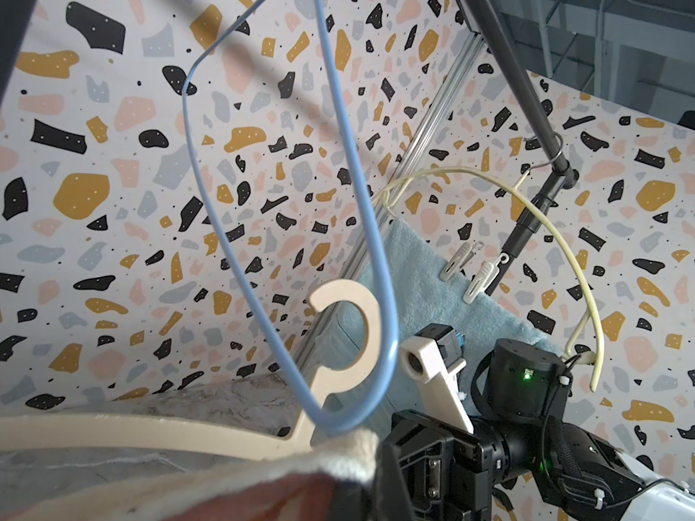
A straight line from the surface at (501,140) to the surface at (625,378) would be 0.537 m long.
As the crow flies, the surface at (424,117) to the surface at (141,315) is 0.742 m.
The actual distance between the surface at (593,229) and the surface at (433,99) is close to 0.466 m.
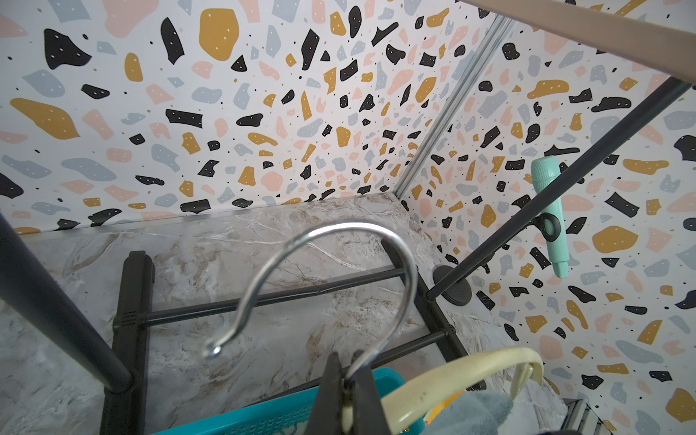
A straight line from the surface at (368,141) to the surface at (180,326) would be 0.572 m long.
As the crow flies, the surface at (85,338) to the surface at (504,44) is 0.915 m.
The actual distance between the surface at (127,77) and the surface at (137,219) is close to 0.260 m.
